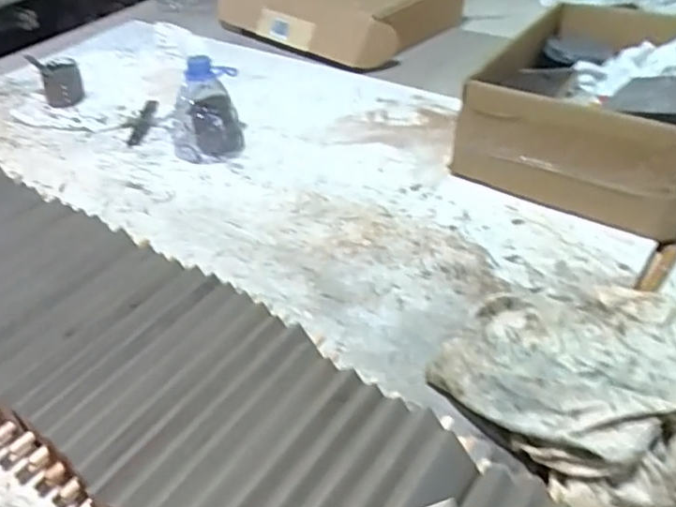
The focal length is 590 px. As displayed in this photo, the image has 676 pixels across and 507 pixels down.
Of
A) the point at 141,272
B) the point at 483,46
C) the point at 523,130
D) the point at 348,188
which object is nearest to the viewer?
the point at 141,272

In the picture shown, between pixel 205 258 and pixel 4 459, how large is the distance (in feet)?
0.978

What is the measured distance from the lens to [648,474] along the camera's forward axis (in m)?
0.419

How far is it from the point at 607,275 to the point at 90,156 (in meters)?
0.714

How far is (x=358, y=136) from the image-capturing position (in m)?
0.857

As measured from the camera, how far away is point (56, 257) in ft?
1.870

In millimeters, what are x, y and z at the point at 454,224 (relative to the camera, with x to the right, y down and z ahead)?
(128, -32, 699)

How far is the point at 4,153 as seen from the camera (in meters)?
0.873

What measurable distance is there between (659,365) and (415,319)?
0.195 m

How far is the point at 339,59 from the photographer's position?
3.401ft

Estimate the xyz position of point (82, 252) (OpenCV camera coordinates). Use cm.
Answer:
(-26.5, -0.1, 57.5)

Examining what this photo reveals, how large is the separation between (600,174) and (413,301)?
0.244 meters

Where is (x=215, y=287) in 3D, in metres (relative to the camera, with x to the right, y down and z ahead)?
(-0.115, 0.031, 0.531)

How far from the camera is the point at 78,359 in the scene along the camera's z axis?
456mm

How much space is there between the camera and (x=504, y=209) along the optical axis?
2.344 feet

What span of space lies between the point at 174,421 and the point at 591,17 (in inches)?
29.62

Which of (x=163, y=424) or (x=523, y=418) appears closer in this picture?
(x=163, y=424)

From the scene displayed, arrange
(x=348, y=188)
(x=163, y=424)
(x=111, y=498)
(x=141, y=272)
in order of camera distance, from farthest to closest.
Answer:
(x=348, y=188)
(x=141, y=272)
(x=163, y=424)
(x=111, y=498)

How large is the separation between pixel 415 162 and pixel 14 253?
0.509 m

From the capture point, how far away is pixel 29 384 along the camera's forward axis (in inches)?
17.11

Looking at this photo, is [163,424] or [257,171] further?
[257,171]

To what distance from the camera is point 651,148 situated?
619mm

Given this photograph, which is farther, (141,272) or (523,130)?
(523,130)
